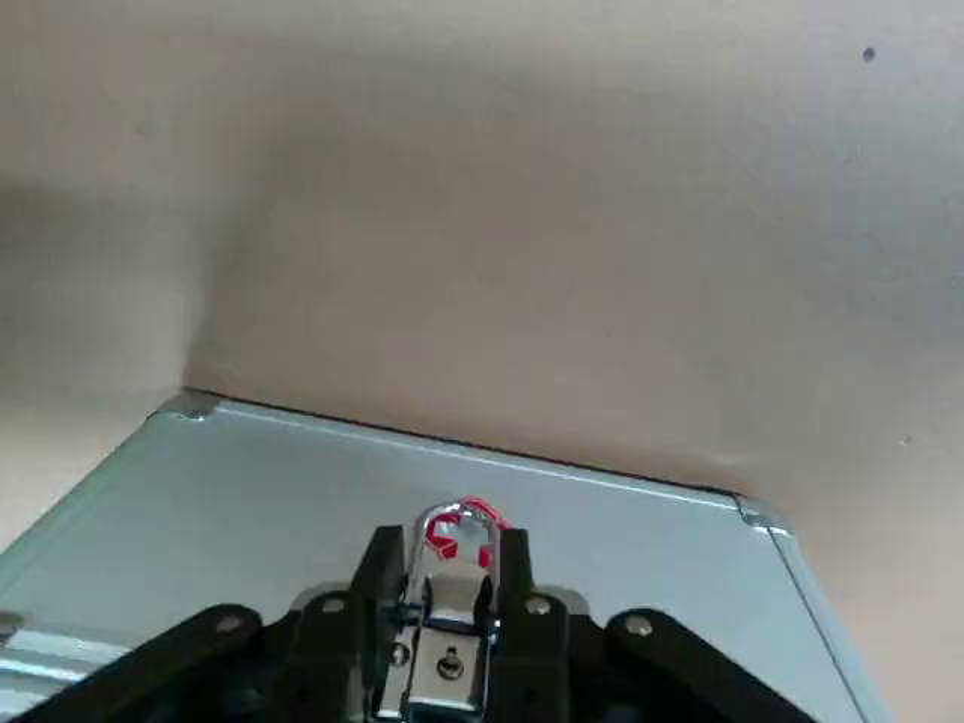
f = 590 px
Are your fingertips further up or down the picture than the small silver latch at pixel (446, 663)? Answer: up
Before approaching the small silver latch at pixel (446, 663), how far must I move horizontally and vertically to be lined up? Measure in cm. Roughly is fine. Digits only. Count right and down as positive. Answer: (+0, +2)
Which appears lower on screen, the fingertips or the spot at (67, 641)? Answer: the spot at (67, 641)
